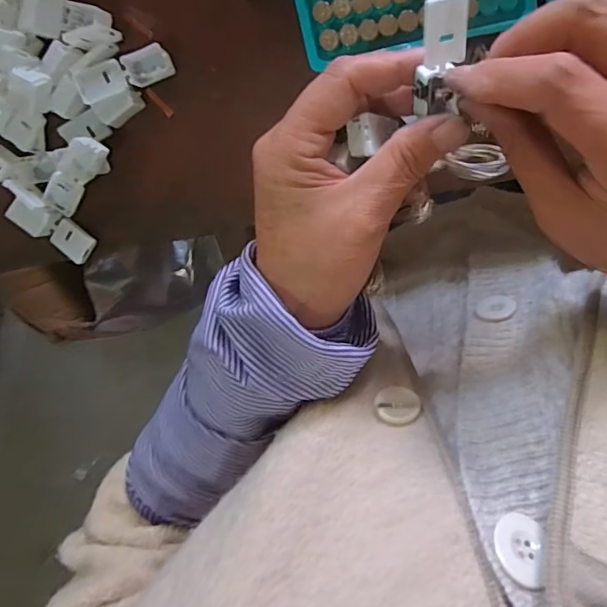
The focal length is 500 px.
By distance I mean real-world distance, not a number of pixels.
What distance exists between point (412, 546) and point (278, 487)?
2.40 inches

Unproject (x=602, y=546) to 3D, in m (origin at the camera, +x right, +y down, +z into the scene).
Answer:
(0.110, 0.086, 0.182)

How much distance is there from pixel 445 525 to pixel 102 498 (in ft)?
0.769

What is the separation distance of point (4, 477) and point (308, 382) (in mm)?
1700

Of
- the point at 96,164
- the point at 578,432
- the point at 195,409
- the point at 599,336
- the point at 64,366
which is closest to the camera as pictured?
the point at 578,432

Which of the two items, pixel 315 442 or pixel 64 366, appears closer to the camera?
pixel 315 442

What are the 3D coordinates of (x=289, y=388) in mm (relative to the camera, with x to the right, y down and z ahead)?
(-3, 36, 247)

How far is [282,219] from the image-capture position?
21.3 cm

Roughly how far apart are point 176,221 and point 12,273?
0.677 metres

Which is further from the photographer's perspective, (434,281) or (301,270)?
(434,281)

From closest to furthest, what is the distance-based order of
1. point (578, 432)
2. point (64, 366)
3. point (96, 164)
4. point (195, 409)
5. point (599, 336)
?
point (578, 432) < point (599, 336) < point (195, 409) < point (96, 164) < point (64, 366)

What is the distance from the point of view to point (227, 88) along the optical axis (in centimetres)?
30.6

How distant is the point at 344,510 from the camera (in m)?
0.224

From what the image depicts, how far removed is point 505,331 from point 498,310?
0.019 meters

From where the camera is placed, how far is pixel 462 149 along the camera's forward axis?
0.803 ft

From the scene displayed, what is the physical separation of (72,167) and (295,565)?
0.260 meters

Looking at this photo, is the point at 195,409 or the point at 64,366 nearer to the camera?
the point at 195,409

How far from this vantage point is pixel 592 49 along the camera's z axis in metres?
0.135

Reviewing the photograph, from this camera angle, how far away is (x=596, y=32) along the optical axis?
132mm

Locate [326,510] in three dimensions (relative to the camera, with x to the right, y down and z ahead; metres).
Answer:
(0.013, 0.082, 0.226)

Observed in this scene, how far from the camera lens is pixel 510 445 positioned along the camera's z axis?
0.225m

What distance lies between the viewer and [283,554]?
0.708 ft

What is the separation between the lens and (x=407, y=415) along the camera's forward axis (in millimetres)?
247
